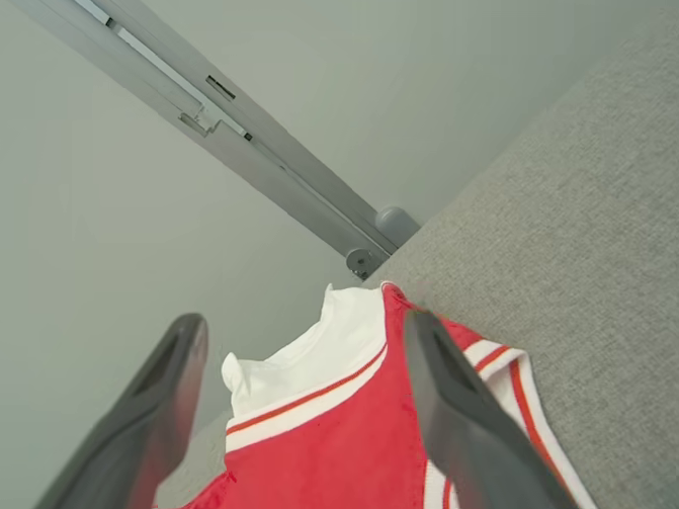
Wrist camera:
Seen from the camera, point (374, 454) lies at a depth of 223 millimeters.
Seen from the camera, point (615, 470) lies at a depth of 159 millimeters.
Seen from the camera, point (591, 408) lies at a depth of 177 millimeters.
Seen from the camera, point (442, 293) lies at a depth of 273 millimeters.
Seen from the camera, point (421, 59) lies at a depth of 572 millimeters.
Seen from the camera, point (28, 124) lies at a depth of 522 millimeters.
